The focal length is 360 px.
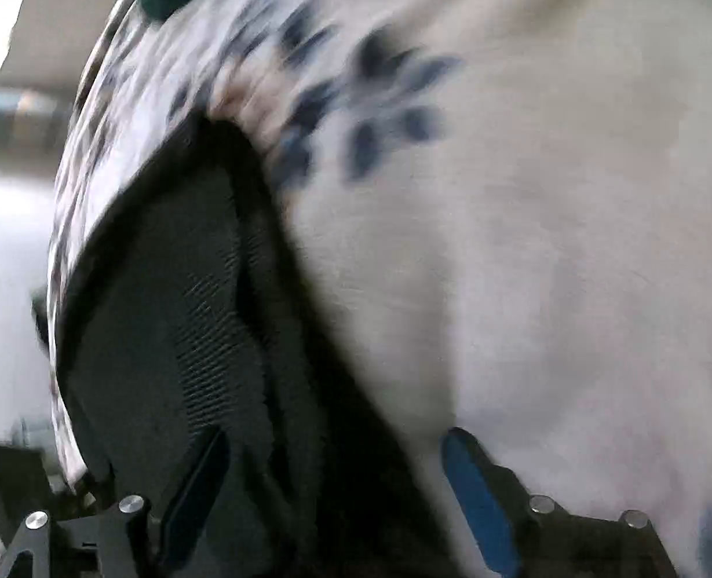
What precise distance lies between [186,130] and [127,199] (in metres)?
0.063

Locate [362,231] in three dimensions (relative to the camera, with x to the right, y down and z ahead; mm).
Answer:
(2, -19, 117)

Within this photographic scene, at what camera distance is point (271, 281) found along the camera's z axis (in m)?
0.135

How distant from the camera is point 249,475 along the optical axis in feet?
0.417

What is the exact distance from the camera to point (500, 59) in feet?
0.289

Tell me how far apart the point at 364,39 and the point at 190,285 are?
0.137 meters

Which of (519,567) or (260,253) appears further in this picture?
(260,253)

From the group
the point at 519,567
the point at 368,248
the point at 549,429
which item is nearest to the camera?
the point at 519,567

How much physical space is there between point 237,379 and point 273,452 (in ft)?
0.110

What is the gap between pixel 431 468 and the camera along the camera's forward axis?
0.325 ft

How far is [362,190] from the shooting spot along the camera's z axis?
117mm

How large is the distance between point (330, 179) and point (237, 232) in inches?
1.91

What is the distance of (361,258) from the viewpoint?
0.383ft

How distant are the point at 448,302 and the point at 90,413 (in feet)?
0.887

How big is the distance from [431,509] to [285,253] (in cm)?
10.7

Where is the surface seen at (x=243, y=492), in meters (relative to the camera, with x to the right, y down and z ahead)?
(-0.047, 0.085, 0.127)

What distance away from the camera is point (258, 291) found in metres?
0.137

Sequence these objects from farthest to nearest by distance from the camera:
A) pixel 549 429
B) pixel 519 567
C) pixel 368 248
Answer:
pixel 368 248
pixel 549 429
pixel 519 567

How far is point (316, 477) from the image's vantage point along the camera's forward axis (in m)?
0.113

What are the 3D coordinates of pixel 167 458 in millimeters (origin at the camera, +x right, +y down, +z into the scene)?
(-102, 89, 156)

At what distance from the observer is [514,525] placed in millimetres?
59

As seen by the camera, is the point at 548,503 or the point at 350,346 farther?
the point at 350,346

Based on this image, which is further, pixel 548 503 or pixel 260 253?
pixel 260 253
